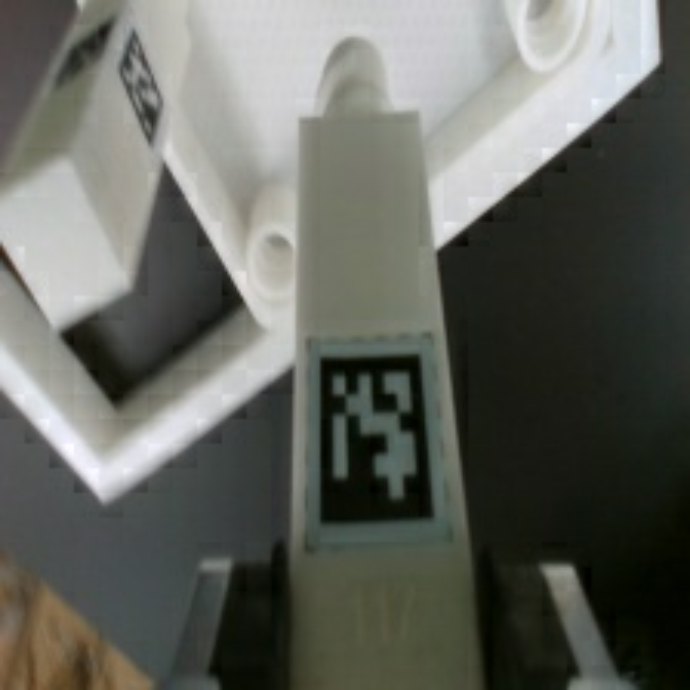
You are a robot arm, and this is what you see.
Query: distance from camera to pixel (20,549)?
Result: 44.4 centimeters
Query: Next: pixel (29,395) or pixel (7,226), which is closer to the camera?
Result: Pixel (7,226)
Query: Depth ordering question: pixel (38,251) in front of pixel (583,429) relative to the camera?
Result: Yep
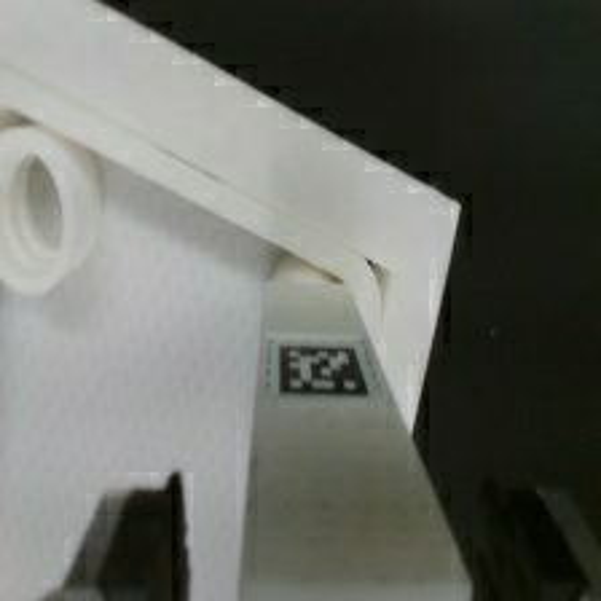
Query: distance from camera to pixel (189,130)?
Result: 15.0 centimeters
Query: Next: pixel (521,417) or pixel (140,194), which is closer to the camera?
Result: Pixel (140,194)
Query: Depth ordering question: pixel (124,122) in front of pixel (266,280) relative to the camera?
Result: Yep
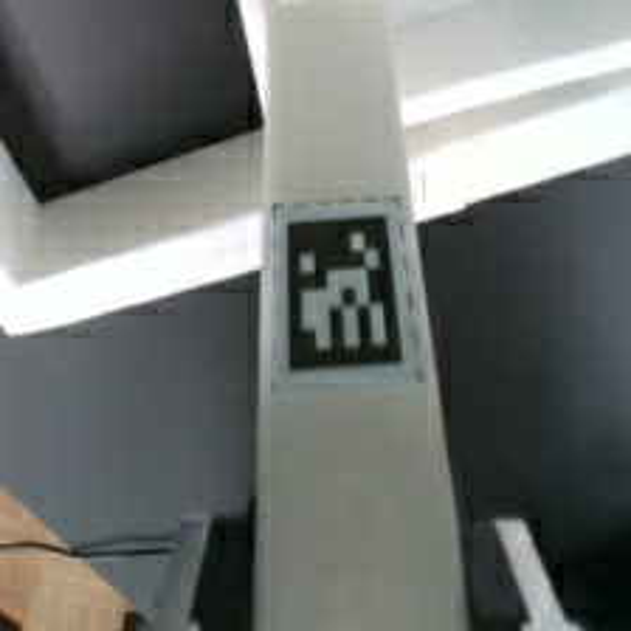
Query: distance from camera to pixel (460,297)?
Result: 26.1 centimeters
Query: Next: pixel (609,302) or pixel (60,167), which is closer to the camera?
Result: Pixel (60,167)
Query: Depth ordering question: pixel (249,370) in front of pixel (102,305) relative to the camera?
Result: Nope
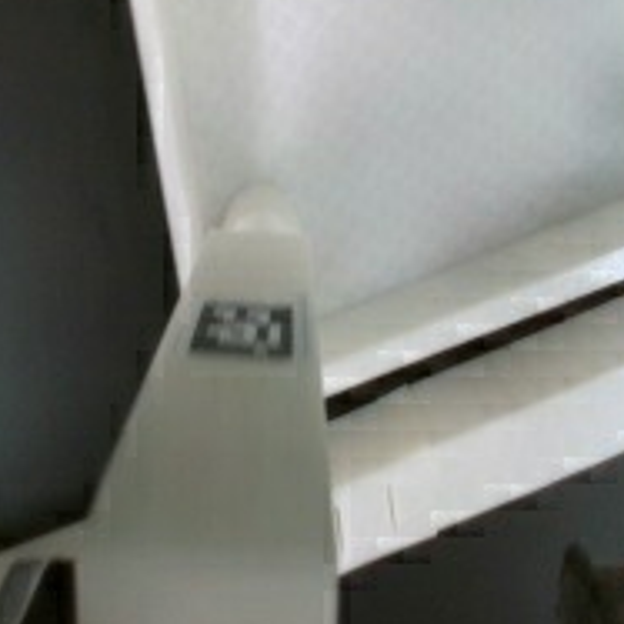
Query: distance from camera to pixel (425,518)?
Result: 19.7 centimeters
